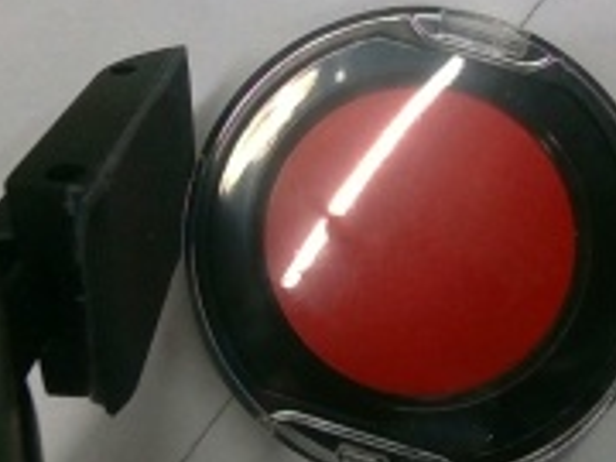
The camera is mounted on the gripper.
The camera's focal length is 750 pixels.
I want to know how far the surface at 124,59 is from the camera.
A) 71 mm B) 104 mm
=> B
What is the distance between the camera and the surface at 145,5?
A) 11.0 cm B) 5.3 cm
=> A
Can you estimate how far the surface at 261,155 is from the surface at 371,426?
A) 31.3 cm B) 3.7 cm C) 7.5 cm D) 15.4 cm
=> B
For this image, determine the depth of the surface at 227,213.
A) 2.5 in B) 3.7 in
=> B
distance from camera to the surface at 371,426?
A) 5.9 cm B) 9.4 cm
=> B
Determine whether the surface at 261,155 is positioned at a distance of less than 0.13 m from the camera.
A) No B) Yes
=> B
